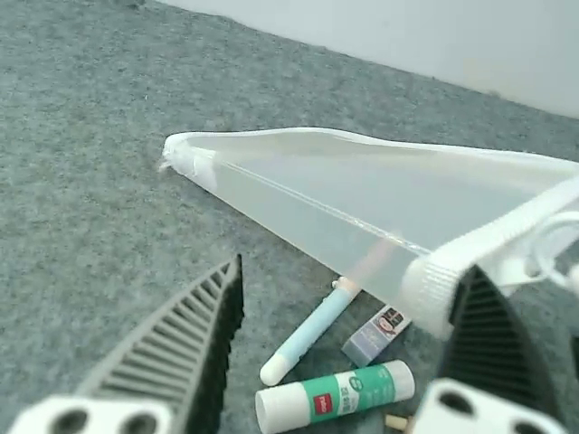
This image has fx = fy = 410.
Please report the distance between the lens and the pale wall at (406, 27). Tell me briefly.
=> It's roughly 0.402 m from the lens.
Guess how far the green-labelled glue stick at (336, 394) is from the lens. Tell me briefly.
=> Roughly 0.189 m.
Does the point at (175, 133) or the eraser at (375, 333) sit farther from the camera? Tell me briefly.
=> The point at (175, 133) is the more distant one.
The point at (185, 18) or the light blue pen at (312, 331), which one's closer? Tell me briefly.
=> The light blue pen at (312, 331) is the nearer one.
Order the point at (283, 398) and the point at (451, 60) by distance to the camera: which is closest? Tell me briefly.
=> Looks like the point at (283, 398).
The point at (330, 71) and the point at (170, 125): which of them is farther from the lens? Tell me briefly.
=> The point at (330, 71) is deeper.
depth from camera for the point at (533, 111)
Tell me briefly.
=> Estimated at 0.400 m.
Say how far the light blue pen at (312, 331) is from the eraser at (375, 333). Tell me briefly.
=> Roughly 0.035 m.
